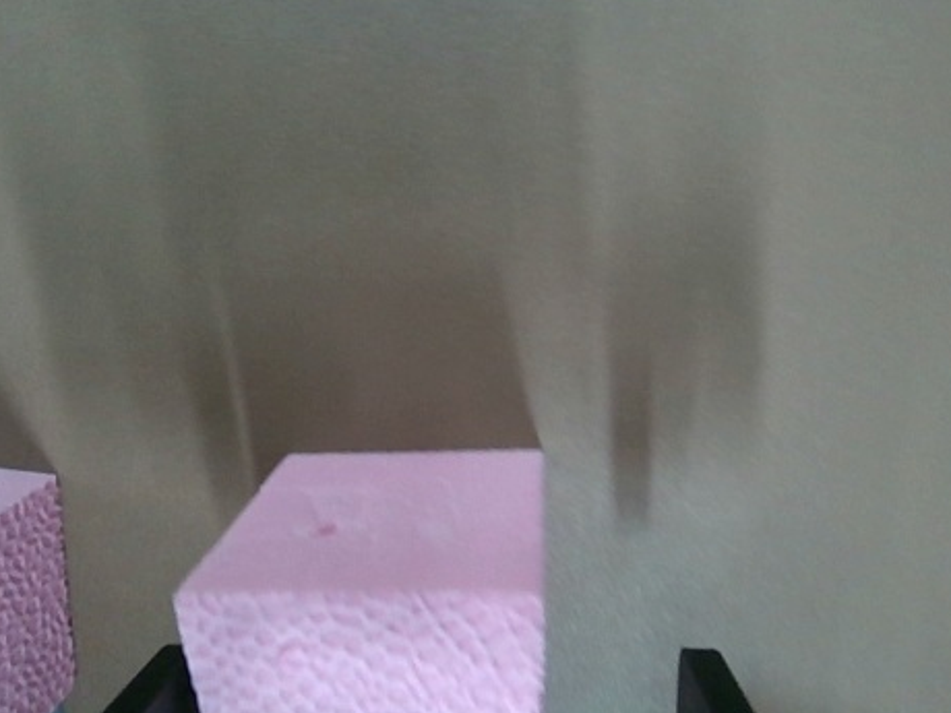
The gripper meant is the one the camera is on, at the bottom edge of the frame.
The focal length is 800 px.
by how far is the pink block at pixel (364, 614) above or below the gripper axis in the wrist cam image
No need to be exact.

Up: 3 cm

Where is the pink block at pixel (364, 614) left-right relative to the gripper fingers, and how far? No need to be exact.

Left: 1 cm

